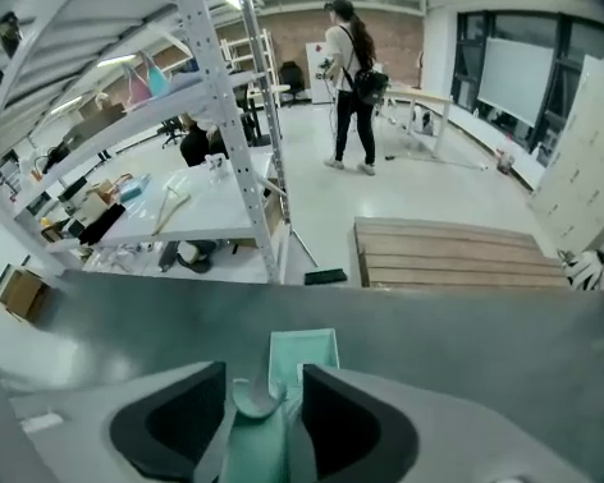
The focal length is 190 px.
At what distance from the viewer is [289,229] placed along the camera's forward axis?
1376mm

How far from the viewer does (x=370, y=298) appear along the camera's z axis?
2.467 feet

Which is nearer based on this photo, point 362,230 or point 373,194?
point 362,230

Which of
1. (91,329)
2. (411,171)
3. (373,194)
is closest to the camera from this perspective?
(91,329)

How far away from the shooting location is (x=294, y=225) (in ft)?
5.001

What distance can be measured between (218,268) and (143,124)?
2.755 ft

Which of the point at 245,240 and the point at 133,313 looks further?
the point at 245,240

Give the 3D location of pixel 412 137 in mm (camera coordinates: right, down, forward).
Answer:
(1759, -1636, 2808)

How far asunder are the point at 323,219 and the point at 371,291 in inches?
34.86

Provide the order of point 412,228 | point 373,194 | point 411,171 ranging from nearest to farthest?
point 412,228, point 373,194, point 411,171

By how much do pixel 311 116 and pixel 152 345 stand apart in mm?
4328

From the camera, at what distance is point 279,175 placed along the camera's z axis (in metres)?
1.077

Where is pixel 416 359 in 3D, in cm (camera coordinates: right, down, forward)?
(42.0, 39.3, 57.7)

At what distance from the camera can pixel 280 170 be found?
1.058 m

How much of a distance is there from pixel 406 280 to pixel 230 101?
101.7cm

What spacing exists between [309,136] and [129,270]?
2.897 m

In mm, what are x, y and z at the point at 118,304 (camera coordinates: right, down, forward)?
(-990, 324, 725)

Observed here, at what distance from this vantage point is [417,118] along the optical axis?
2.860 m

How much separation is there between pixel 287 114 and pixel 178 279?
4.355m

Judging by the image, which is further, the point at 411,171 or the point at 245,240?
the point at 411,171

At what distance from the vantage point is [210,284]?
0.815 meters

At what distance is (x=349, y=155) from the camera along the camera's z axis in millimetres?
2340

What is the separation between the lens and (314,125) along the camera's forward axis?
3.223m
